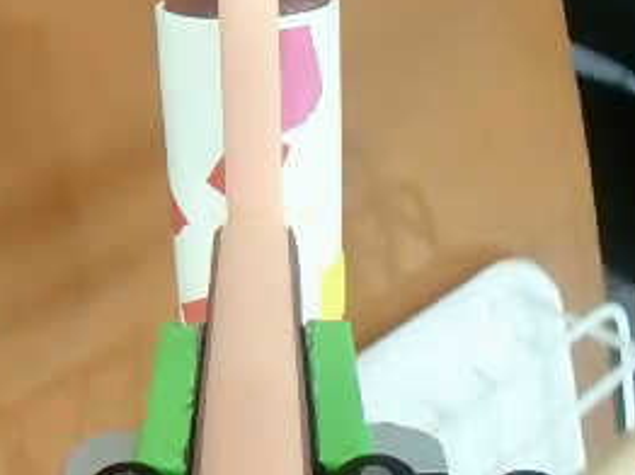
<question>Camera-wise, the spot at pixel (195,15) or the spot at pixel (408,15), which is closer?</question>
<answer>Looks like the spot at pixel (195,15).</answer>
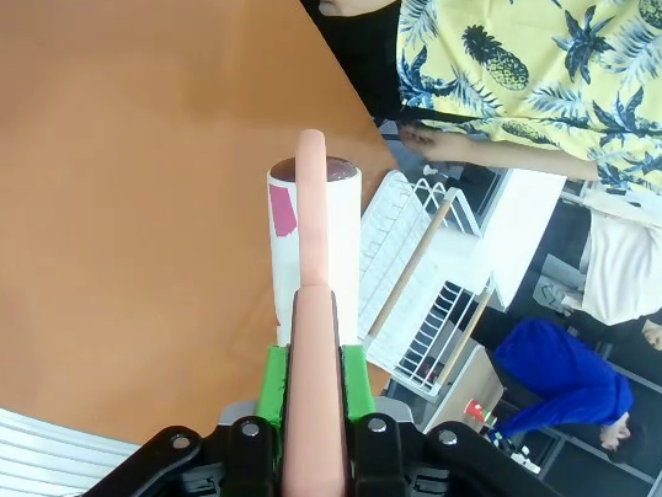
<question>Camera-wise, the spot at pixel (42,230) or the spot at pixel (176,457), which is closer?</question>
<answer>Looks like the spot at pixel (176,457).</answer>
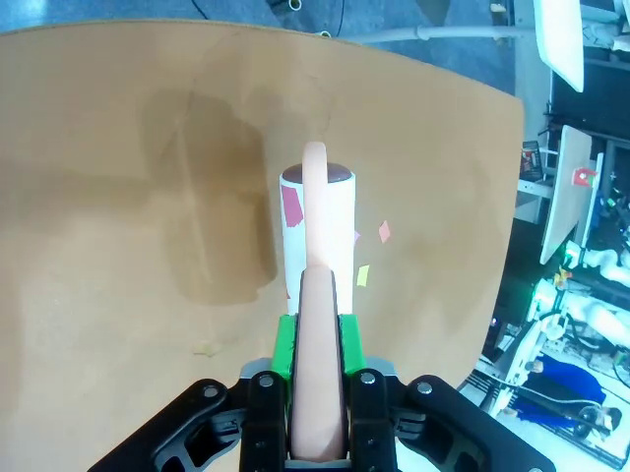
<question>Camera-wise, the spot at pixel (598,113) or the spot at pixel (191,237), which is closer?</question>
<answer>Looks like the spot at pixel (191,237).</answer>
